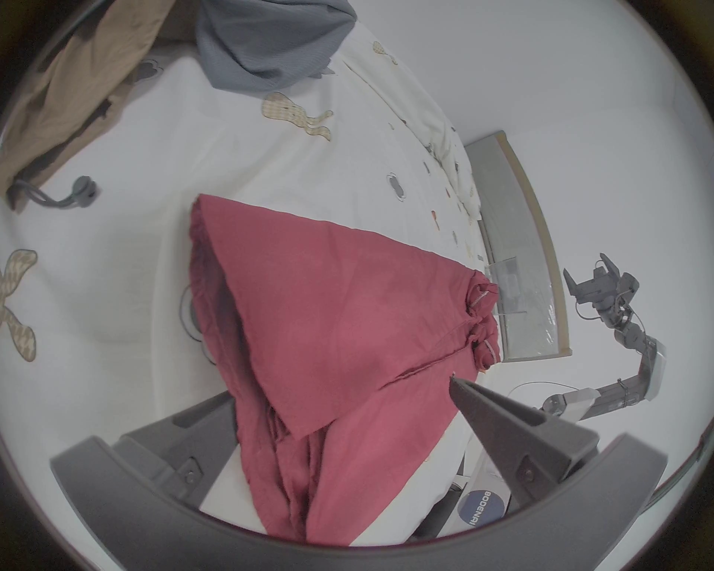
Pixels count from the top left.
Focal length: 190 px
> How far is pixel [486, 189] from me, looking through this camera in millimetres?
1016 millimeters.
> Which has the lower depth value, pixel [314, 251] or pixel [214, 375]?
Pixel [214, 375].
> Is the gap between the camera and pixel [214, 387] smaller than 38 millimeters? True or false?
False.
> Which has the larger distance to the camera, pixel [429, 144] or pixel [430, 349]?
Pixel [429, 144].
